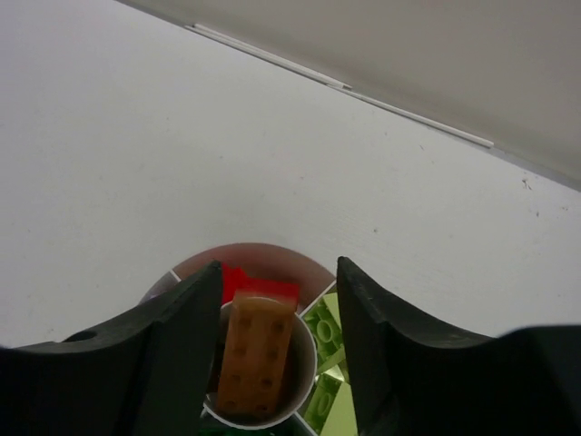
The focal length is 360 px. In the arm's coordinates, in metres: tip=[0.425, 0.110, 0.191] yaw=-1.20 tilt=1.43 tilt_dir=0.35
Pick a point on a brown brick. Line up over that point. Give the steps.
Brown brick: at (254, 359)
Going straight down, the gripper lands at: (269, 301)
Offset right in the image ≈ -0.005 m
Offset up in the image ≈ -0.028 m
Image right, in the arm's axes = (cos(yaw), sin(yaw)) = (cos(-1.20), sin(-1.20)) = (0.362, -0.932)
Image up, in the arm's axes = (-sin(yaw), cos(yaw)) = (0.932, 0.362)
Move = offset right * image right + offset up * image up = -0.005 * (0.362, -0.932) + (-0.028) * (0.932, 0.362) = (-0.028, -0.005) m
Target = tip + move = (0.425, 0.110) + (-0.028, -0.005) = (0.397, 0.105) m
Distance to move = sqrt((-0.028)^2 + (-0.005)^2) = 0.028 m
Lined up before moving (within 0.02 m)? 0.028 >= 0.02, so no
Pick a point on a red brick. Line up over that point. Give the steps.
Red brick: at (251, 282)
Going straight down, the gripper lands at: (269, 301)
Offset right in the image ≈ -0.009 m
Offset up in the image ≈ 0.024 m
Image right, in the arm's axes = (cos(yaw), sin(yaw)) = (cos(-1.20), sin(-1.20)) = (0.362, -0.932)
Image up, in the arm's axes = (-sin(yaw), cos(yaw)) = (0.932, 0.362)
Move = offset right * image right + offset up * image up = -0.009 * (0.362, -0.932) + 0.024 * (0.932, 0.362) = (0.019, 0.017) m
Target = tip + move = (0.425, 0.110) + (0.019, 0.017) = (0.444, 0.127) m
Distance to move = sqrt(0.019^2 + 0.017^2) = 0.025 m
Lined up before moving (within 0.02 m)? 0.025 >= 0.02, so no
